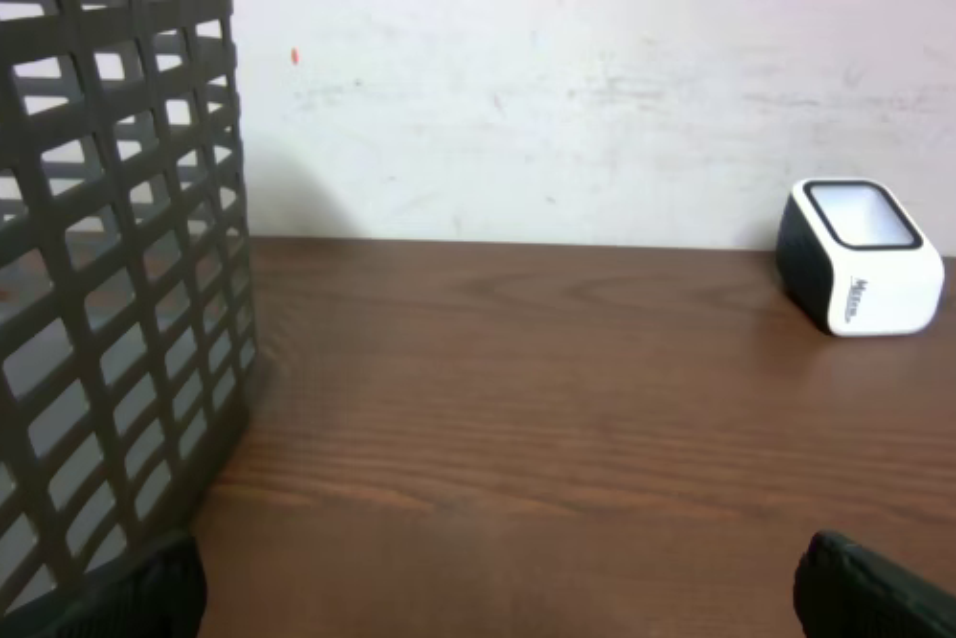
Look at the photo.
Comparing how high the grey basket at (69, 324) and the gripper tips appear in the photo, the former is higher.
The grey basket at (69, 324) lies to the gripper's left.
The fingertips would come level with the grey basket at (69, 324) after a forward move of 102 mm.
